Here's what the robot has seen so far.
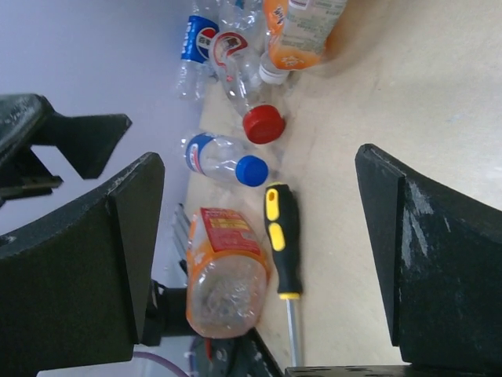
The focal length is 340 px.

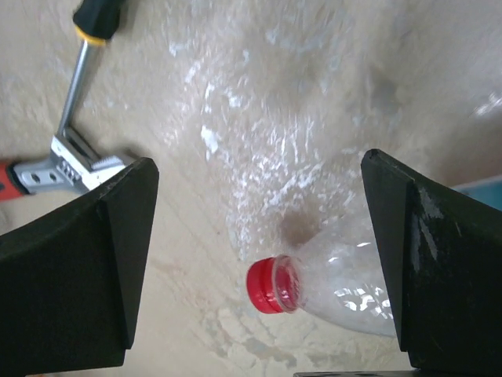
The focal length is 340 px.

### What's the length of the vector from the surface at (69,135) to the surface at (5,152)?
2.9 inches

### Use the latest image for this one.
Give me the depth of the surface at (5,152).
10.0 inches

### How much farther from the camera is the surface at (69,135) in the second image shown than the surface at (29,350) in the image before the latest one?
6.1 inches

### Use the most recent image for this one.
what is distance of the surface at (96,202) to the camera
3.6 inches

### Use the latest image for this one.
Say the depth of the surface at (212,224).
8.0 inches

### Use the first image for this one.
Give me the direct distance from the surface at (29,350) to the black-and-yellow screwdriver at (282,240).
10.9 inches

